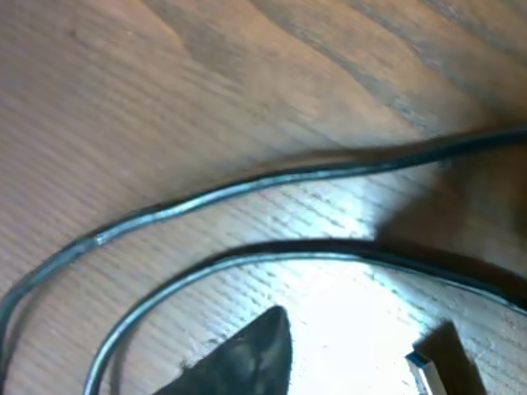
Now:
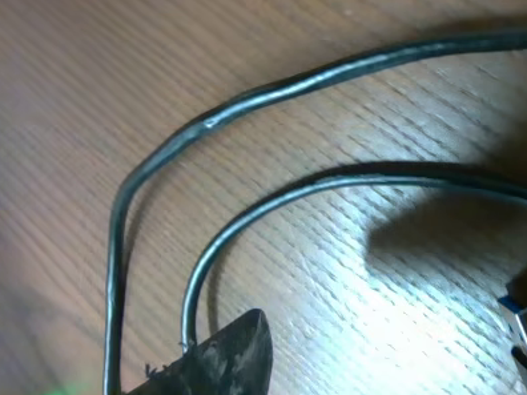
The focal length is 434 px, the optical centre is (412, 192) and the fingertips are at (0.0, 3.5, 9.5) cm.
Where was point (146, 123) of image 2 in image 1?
[34, 230]
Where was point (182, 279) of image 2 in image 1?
[72, 376]
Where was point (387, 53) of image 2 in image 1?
[249, 183]
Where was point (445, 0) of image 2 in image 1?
[295, 129]
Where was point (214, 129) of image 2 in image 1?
[105, 244]
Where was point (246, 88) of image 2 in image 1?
[135, 198]
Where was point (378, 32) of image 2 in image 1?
[247, 152]
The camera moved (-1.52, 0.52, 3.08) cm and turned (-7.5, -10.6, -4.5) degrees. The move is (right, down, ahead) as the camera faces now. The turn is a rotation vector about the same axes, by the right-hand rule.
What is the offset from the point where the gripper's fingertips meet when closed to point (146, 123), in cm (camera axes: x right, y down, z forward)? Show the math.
Match in image 1: (34, 230)
Lens distortion: small
Corrected for the turn = (34, 230) rotated by (7.5, 10.6, 4.5) degrees = (157, 149)
Parallax in y = 149 - 123 = 26 px
Pixels from centre = 149 - 192 = -43 px
Depth = (focal length * move down - pixels from centre * move ahead) / parallax = (434 * 0.52 - (-43) * 3.08) / 26 = (225.68 - (-132.44)) / 26 = 358.12 / 26 = 13.8 cm
Right of the camera = (x - centre x) * depth / focal length = (146 - 412) * 13.8 / 434 = -8.5 cm
Down from the camera = (y - centre y) * depth / focal length = (123 - 192) * 13.8 / 434 = -2.2 cm
Offset = (right, down, depth) - fingertips = (-8.5, -2.2, 13.8) - (0.0, 3.5, 9.5) = (-8.5, -5.7, 4.3) cm
Between the fingers? no
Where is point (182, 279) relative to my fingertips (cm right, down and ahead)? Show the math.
Match in image 1: (72, 376)
Lens distortion: small
Corrected for the turn = (72, 376) rotated by (7.5, 10.6, 4.5) degrees = (187, 276)
Parallax in x = 187 - 182 = 5 px, too small to triangulate
Depth by eye ~ 15.0 cm
Right of the camera = (x - centre x) * depth / focal length = (182 - 412) * 15.0 / 434 = -7.9 cm
Down from the camera = (y - centre y) * depth / focal length = (279 - 192) * 15.0 / 434 = 3.0 cm
Offset = (right, down, depth) - fingertips = (-7.9, 3.0, 15.0) - (0.0, 3.5, 9.5) = (-7.9, -0.5, 5.5) cm
Between the fingers? no
